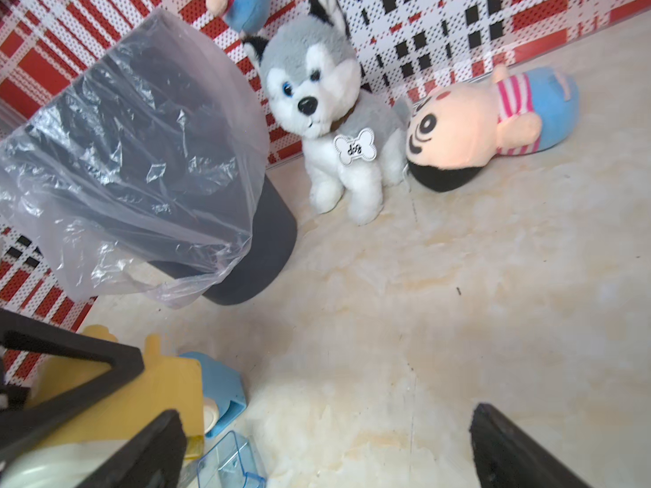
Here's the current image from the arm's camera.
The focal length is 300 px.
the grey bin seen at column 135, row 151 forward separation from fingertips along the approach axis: 21 cm
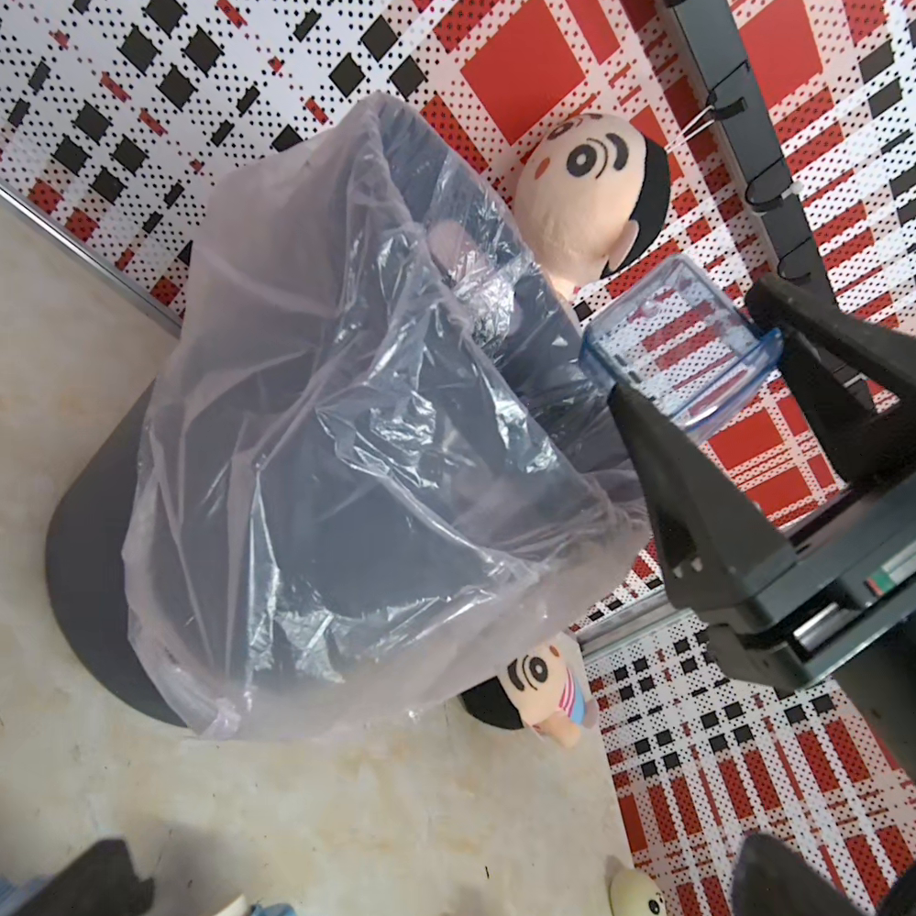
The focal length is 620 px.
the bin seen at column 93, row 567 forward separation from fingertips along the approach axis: 21 cm
